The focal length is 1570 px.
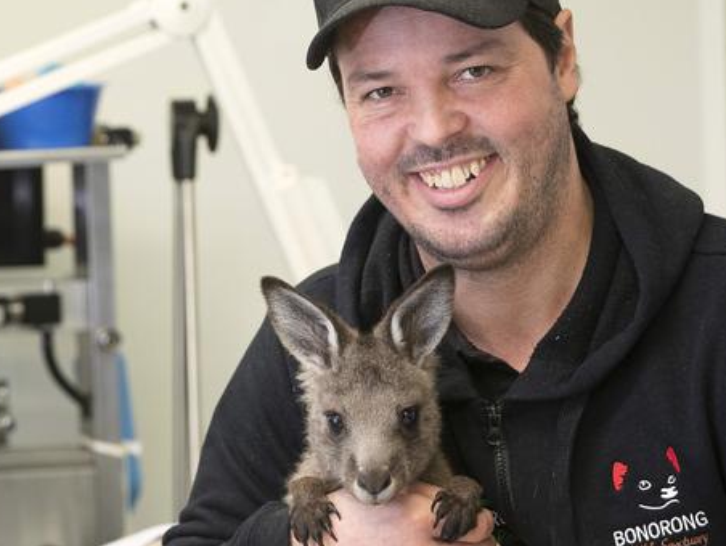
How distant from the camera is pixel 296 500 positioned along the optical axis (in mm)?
1607

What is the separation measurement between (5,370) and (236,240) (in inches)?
27.5

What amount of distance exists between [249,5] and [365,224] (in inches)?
97.0

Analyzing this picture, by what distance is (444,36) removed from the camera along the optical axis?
5.30ft

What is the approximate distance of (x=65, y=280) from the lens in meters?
3.27

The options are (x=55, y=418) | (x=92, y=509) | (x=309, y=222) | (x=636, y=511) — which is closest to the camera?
(x=636, y=511)

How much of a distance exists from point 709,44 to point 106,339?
2.04m

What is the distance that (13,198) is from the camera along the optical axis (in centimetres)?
346

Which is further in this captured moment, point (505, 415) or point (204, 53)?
point (204, 53)

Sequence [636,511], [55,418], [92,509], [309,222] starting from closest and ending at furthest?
[636,511] < [309,222] < [92,509] < [55,418]

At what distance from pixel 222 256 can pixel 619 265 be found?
262 centimetres

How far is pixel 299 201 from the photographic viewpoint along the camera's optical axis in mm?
2647

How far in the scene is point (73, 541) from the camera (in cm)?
329

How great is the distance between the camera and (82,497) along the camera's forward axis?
10.8 ft

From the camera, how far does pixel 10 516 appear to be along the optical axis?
331 centimetres

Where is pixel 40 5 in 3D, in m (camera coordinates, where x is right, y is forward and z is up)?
(-0.84, 4.07, 0.70)

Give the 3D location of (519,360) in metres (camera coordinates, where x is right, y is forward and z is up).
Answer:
(0.17, 1.68, -0.09)

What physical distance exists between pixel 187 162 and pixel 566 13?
1.27 metres

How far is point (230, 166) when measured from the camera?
4.18 metres

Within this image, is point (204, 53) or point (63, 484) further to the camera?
point (63, 484)

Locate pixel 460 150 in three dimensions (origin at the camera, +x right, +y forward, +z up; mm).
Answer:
(100, 1625, 127)

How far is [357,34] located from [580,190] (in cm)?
30

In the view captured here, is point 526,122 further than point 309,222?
No
